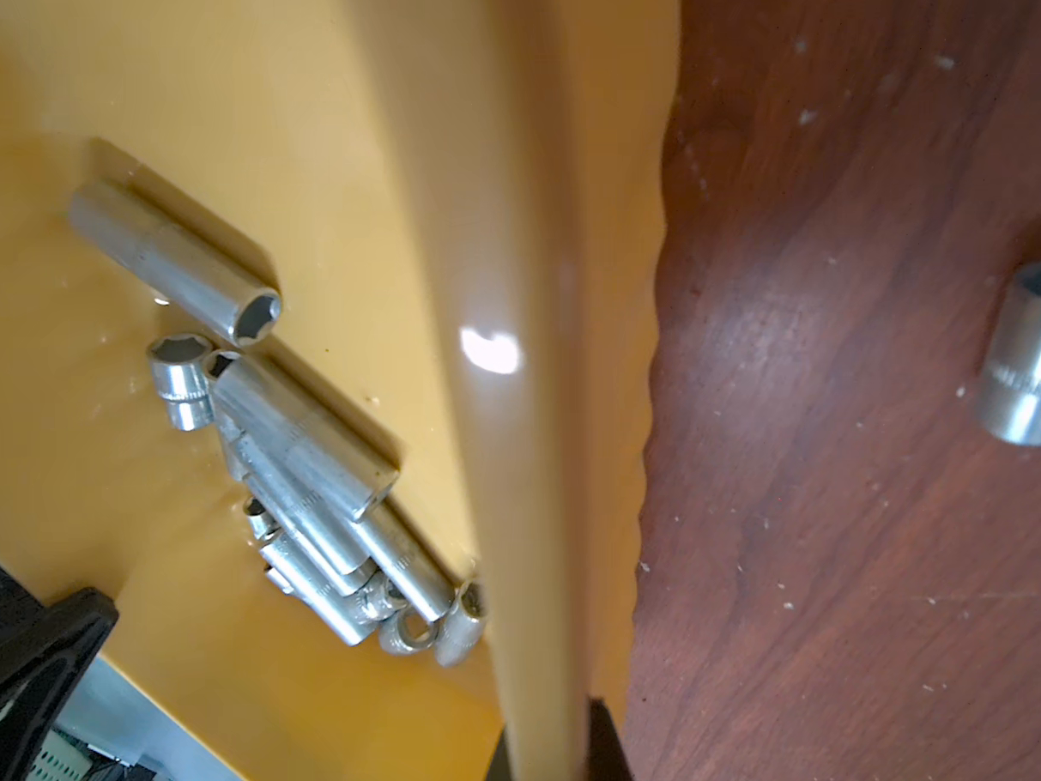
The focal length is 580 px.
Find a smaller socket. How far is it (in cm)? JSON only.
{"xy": [174, 354], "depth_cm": 16.9}
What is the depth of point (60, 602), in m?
0.183
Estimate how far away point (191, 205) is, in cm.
13.9
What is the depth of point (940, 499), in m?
0.121
